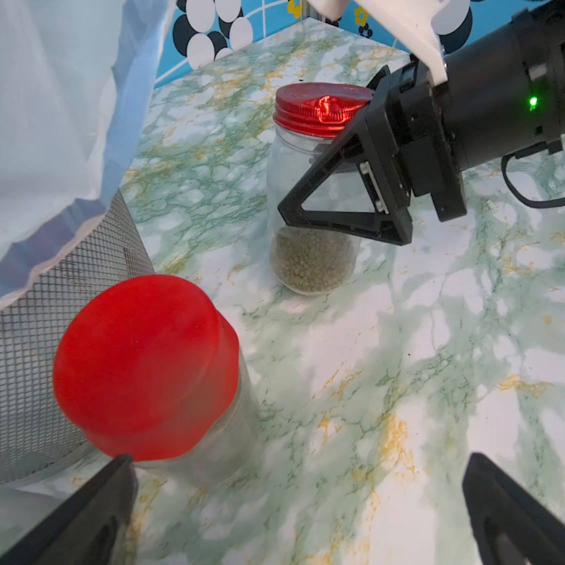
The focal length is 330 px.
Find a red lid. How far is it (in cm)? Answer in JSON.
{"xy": [148, 352], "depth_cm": 13.5}
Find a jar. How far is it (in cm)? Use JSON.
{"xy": [311, 255], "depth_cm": 23.7}
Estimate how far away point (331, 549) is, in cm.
20.0
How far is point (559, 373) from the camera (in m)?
0.260
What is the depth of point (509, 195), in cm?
37.0
